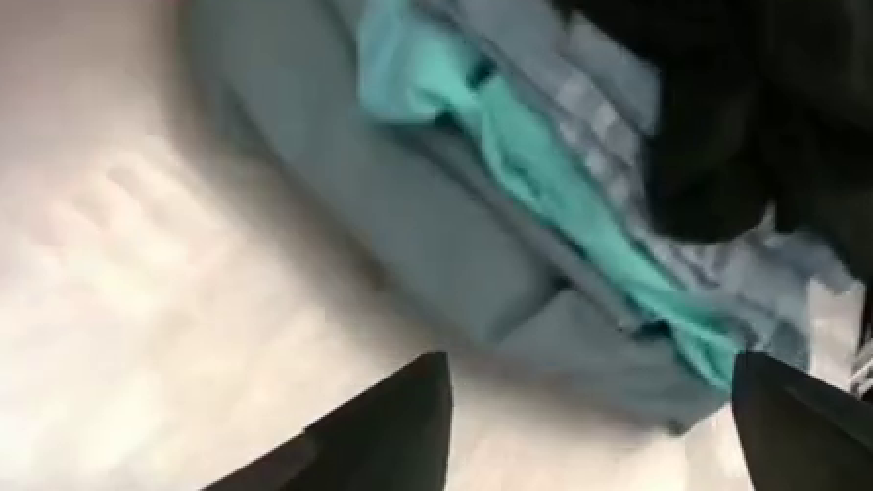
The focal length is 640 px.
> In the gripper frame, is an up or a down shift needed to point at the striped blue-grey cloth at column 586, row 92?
up
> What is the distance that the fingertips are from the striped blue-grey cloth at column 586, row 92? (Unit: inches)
5.8 in
